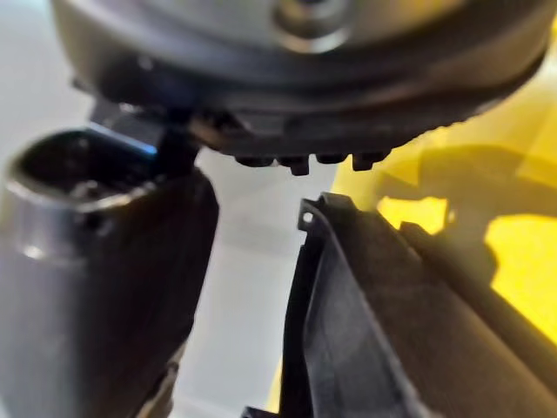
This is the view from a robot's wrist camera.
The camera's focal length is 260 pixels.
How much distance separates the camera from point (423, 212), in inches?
I'd say 5 in.
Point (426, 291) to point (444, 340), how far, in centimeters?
Estimated: 2 cm.
